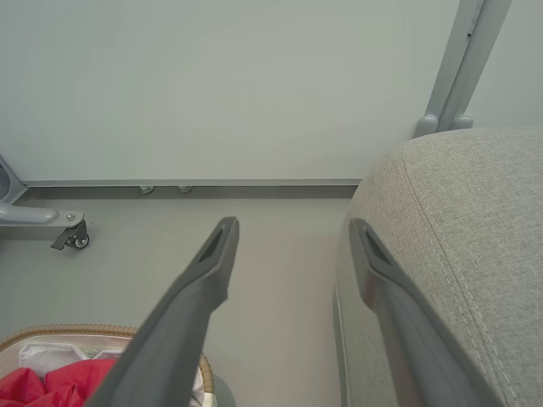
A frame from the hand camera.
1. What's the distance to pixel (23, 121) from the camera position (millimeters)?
585
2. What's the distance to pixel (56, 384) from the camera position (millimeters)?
319
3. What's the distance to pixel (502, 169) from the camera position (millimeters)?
216
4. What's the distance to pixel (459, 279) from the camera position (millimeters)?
172
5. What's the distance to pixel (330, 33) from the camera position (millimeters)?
450
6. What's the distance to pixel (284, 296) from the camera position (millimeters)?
523
